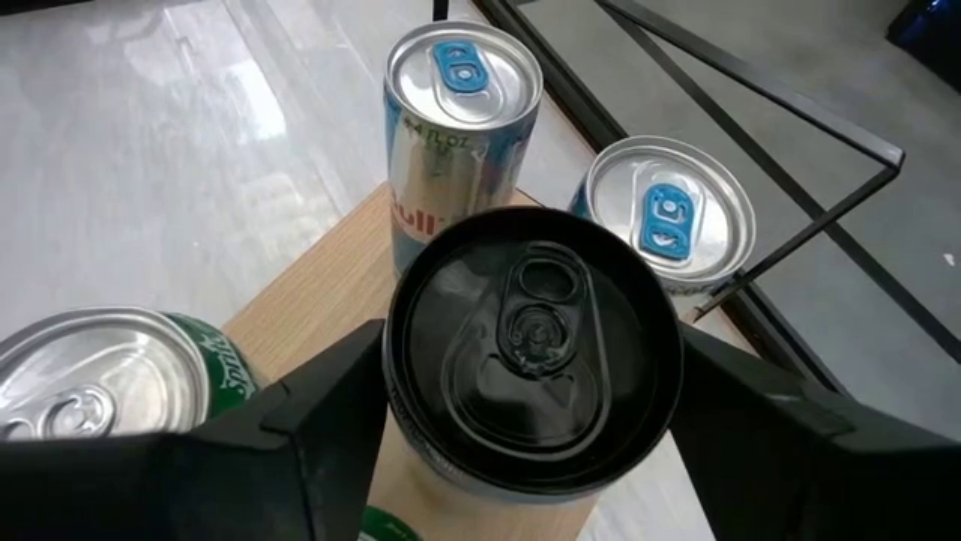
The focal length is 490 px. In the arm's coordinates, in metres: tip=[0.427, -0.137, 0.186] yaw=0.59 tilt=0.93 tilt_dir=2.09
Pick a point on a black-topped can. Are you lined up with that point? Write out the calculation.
Black-topped can: at (529, 353)
Spot straight below the gripper: (527, 353)
Error right in the image: about -0.003 m
Error up in the image: about -0.006 m
Image right, in the arm's axes = (cos(yaw), sin(yaw)) = (cos(0.59), sin(0.59)) = (0.831, 0.556)
Image up, in the arm's axes = (-sin(yaw), cos(yaw)) = (-0.556, 0.831)
Move = error right * image right + error up * image up = -0.003 * (0.831, 0.556) + (-0.006) * (-0.556, 0.831) = (0.001, -0.007) m
Target = tip + move = (0.427, -0.137) + (0.001, -0.007) = (0.428, -0.144) m
Distance to move = sqrt(0.001^2 + (-0.007)^2) = 0.007 m
Lined up (within 0.02 m)? 0.007 < 0.02, so yes
